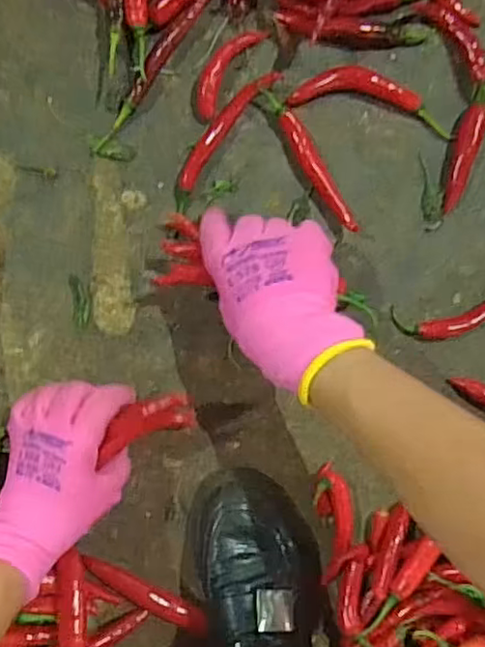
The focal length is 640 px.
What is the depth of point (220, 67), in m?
0.52
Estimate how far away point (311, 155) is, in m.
0.52
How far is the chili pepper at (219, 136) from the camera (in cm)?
52.3
